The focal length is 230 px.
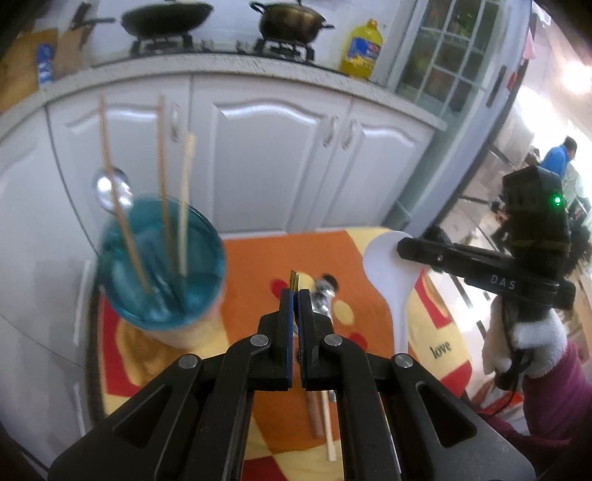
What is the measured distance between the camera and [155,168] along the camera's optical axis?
54.7cm

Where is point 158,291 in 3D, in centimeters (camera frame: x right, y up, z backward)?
(-14.2, -5.2, -20.8)

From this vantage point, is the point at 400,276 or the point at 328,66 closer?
the point at 400,276

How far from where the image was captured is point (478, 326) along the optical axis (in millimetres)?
1014

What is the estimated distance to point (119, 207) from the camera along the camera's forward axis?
15.9cm

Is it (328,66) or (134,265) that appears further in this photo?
(328,66)

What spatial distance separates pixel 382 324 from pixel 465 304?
1.278 meters

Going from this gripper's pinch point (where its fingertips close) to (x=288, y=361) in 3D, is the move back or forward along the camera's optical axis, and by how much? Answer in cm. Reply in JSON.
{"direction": "back", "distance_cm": 5.9}

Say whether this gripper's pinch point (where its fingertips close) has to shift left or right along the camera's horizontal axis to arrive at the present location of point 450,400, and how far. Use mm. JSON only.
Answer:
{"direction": "right", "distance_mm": 47}

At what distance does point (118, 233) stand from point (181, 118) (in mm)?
445

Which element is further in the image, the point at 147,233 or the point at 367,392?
the point at 147,233

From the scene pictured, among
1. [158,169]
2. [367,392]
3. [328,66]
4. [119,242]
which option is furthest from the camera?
[328,66]

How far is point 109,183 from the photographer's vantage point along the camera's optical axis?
15.2 centimetres

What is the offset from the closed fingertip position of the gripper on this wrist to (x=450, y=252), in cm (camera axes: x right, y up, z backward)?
(12.4, 2.7, -1.8)

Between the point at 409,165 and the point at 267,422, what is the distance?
989 mm

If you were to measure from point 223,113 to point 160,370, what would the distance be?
22.26 inches

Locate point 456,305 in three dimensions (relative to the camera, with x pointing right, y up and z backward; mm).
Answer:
(993, -384, -1087)

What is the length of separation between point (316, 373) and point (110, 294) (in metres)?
0.172

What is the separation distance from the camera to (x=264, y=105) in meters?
0.517

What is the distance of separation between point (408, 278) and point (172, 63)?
585mm

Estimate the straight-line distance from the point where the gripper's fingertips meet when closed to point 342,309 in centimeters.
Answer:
22.0

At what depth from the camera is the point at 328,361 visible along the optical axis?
7.2 centimetres

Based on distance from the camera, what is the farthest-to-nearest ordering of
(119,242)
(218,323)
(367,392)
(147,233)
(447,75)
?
(447,75) > (218,323) > (147,233) > (119,242) > (367,392)

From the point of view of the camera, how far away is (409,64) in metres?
0.778

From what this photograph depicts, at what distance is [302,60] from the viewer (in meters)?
0.655

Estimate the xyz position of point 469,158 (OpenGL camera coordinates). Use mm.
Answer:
(686, 325, -644)

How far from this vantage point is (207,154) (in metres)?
0.579
